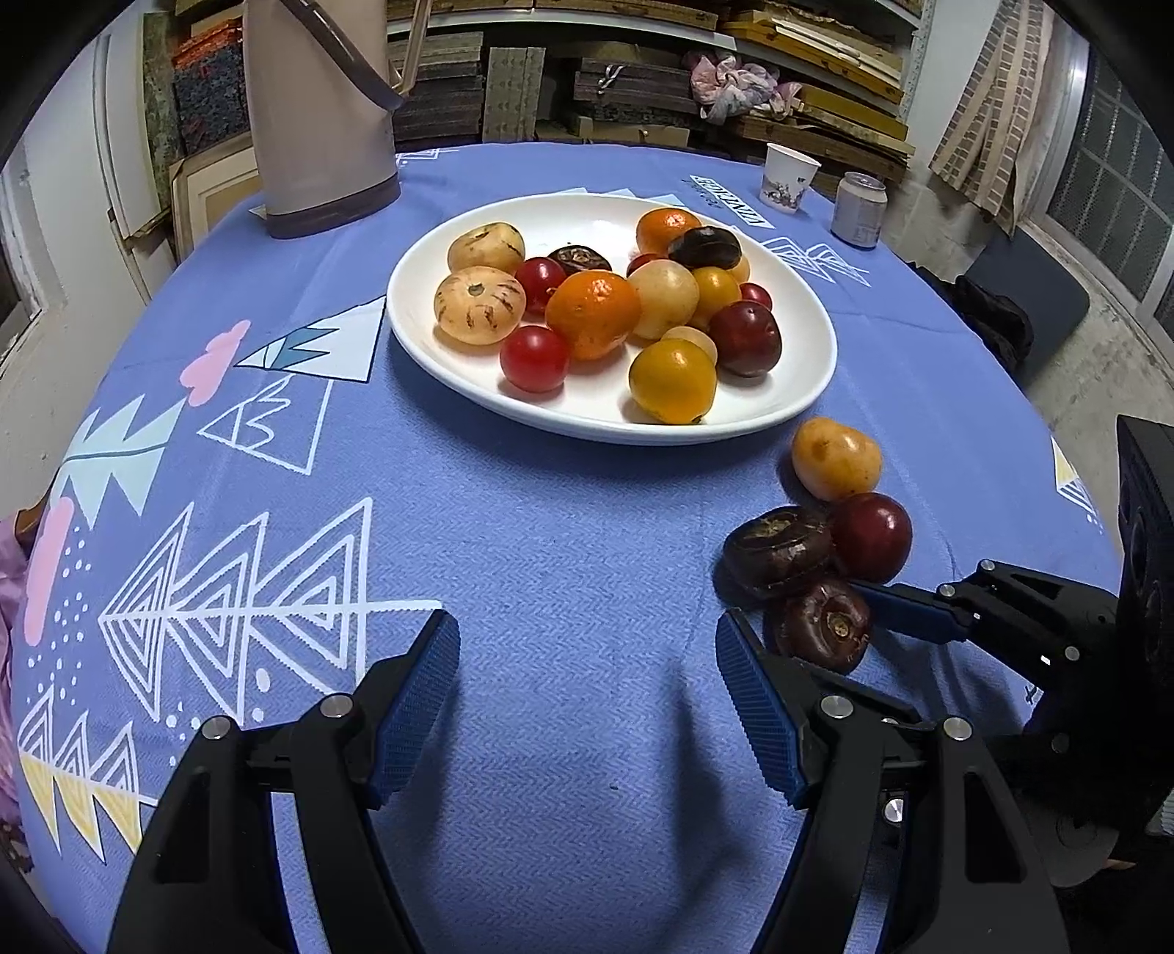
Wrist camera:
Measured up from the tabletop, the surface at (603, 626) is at 0 millimetres.
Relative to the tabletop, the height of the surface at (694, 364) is 40 millimetres.
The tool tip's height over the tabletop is 26 millimetres.
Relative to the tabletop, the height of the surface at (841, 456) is 31 millimetres.
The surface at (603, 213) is 25 millimetres above the tabletop.
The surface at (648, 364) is 37 millimetres above the tabletop.
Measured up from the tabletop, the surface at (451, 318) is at 29 millimetres.
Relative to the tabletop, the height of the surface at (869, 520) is 30 millimetres.
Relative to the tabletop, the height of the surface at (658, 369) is 37 millimetres.
